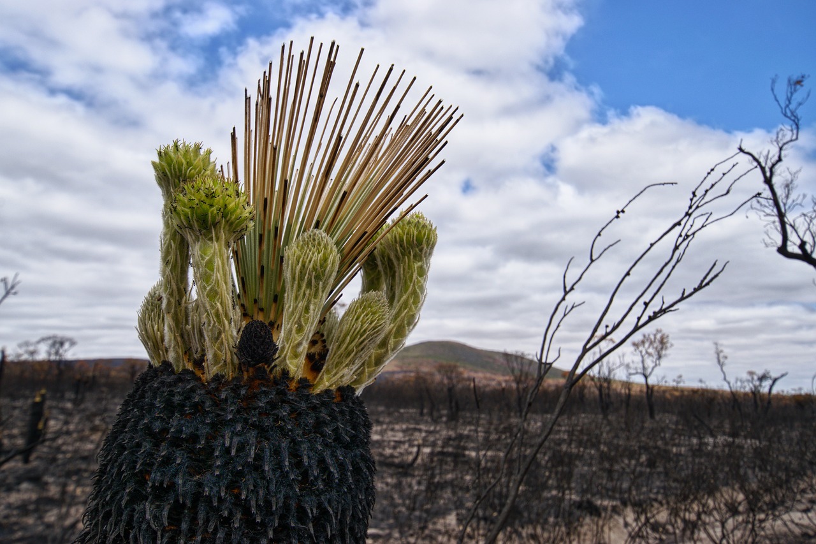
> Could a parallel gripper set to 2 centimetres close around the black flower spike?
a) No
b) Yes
a) No
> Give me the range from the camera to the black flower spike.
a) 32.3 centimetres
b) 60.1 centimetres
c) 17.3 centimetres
b) 60.1 centimetres
